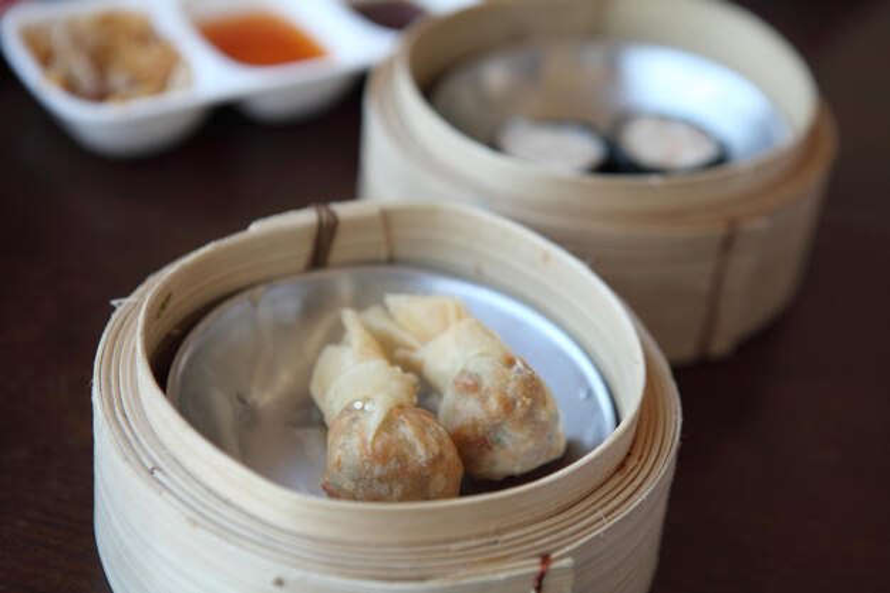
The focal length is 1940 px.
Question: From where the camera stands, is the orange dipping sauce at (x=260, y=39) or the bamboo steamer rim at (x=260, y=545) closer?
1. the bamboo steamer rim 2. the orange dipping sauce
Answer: 1

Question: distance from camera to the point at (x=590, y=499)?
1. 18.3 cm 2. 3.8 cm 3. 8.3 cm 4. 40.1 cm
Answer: 4

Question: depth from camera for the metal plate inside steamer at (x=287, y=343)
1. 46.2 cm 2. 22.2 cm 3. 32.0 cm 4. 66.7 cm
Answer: 1

